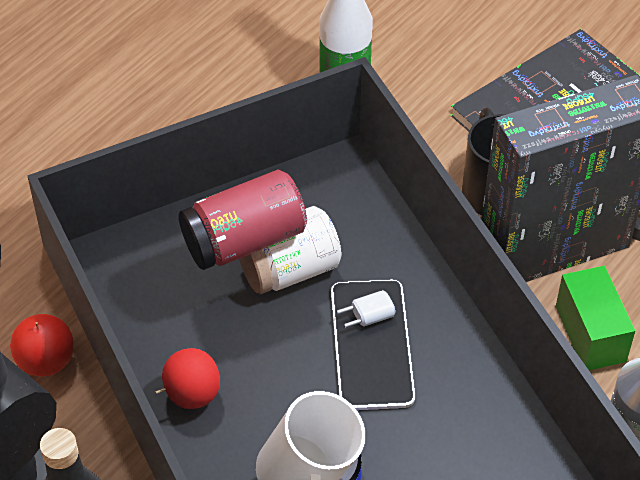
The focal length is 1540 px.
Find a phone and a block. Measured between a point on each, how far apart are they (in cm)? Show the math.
Phone: pixel (372, 350), depth ≈ 161.2 cm
Block: pixel (595, 317), depth ≈ 158.2 cm
Difference across the image ≈ 23.2 cm
Depth difference = 161.2 − 158.2 = 3.0 cm
Total distance = √(difference across the image² + depth difference²) = √(23.2² + 3.0²) = 23.4 cm
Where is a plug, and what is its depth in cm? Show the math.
Location: (370, 309)
Opposite edges: (361, 297), (370, 323)
Size in the image = √((370 − 361)² + (323 − 297)²) = 28 px
Physical size ≈ 2.9 cm
Depth = focal length × physical size ÷ size in the image = 1540 × 2.9 ÷ 28 = 159.5 cm
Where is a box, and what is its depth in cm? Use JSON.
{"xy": [566, 179], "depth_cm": 155.9}
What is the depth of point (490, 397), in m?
1.59
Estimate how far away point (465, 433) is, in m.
1.56
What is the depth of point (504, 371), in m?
1.61
